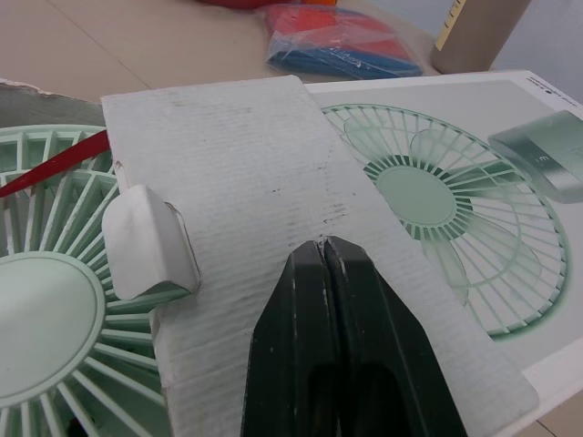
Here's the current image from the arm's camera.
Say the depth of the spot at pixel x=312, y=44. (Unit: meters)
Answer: Approx. 0.326 meters.
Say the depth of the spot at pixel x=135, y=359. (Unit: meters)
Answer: Approx. 0.080 meters.
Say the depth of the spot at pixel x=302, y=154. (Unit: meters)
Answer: Approx. 0.129 meters.
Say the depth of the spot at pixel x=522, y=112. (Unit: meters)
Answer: Approx. 0.184 meters.
